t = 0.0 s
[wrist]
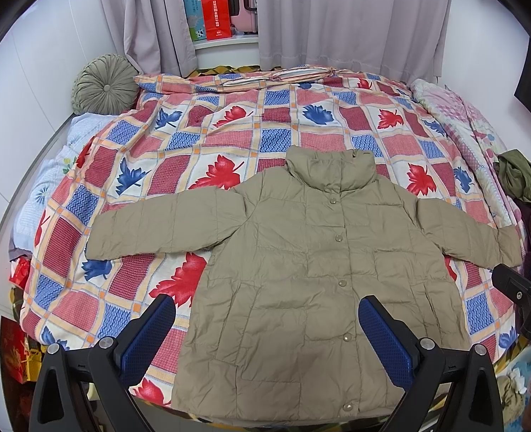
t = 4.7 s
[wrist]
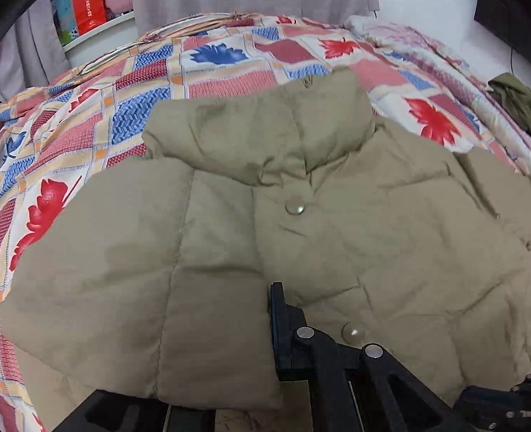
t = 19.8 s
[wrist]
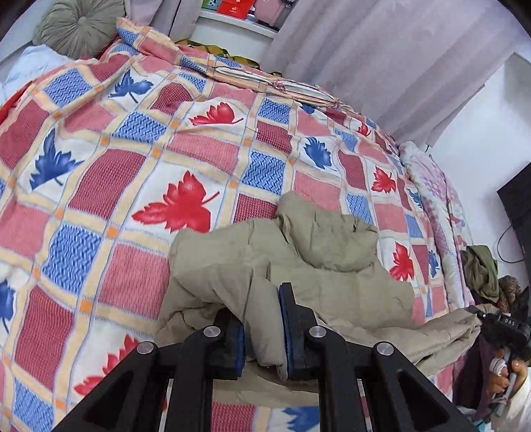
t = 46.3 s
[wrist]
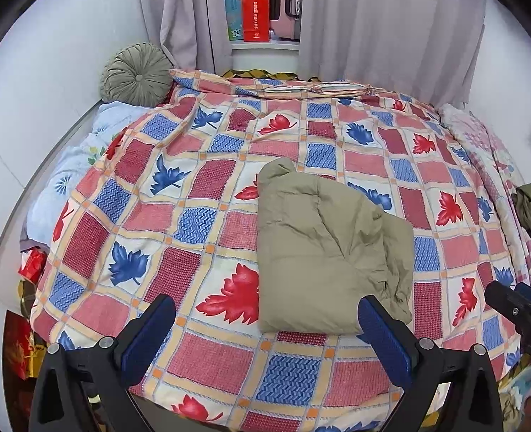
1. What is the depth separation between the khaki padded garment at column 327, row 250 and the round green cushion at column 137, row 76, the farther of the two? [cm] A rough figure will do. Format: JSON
{"estimate_cm": 34}
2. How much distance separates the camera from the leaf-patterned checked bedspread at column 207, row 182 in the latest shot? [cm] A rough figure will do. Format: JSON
{"estimate_cm": 57}
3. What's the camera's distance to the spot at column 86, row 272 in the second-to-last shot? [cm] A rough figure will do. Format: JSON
{"estimate_cm": 22}
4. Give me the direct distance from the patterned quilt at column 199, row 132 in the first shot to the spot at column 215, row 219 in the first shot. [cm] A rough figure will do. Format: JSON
{"estimate_cm": 36}
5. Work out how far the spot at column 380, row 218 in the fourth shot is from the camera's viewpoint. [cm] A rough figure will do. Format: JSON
{"estimate_cm": 36}
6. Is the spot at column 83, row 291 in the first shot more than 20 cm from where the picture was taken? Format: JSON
{"estimate": true}
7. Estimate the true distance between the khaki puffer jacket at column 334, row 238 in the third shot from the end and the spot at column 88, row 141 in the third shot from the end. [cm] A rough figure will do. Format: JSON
{"estimate_cm": 33}
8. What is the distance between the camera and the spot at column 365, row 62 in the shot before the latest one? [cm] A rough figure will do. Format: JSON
{"estimate_cm": 67}
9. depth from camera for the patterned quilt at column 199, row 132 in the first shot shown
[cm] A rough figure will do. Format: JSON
{"estimate_cm": 65}
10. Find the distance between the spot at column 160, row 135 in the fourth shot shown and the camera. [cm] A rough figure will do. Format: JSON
{"estimate_cm": 59}
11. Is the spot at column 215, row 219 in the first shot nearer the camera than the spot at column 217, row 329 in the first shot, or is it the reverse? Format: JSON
{"estimate": "spot at column 217, row 329 in the first shot"}
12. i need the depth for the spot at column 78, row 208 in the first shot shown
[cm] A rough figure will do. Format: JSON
{"estimate_cm": 46}
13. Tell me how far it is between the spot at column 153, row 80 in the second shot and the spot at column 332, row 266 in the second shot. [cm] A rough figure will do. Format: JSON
{"estimate_cm": 37}
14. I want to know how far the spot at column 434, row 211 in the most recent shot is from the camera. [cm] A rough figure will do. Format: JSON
{"estimate_cm": 52}
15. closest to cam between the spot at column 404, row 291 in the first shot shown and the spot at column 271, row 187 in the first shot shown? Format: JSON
{"estimate": "spot at column 404, row 291 in the first shot shown"}
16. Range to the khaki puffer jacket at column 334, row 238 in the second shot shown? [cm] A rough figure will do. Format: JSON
{"estimate_cm": 15}
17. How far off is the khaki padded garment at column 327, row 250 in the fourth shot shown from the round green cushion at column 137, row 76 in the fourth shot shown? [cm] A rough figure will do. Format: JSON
{"estimate_cm": 101}
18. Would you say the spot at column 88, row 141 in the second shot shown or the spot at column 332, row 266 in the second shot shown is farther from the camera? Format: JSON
{"estimate": "spot at column 88, row 141 in the second shot shown"}
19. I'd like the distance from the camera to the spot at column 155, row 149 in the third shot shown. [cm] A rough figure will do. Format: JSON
{"estimate_cm": 37}
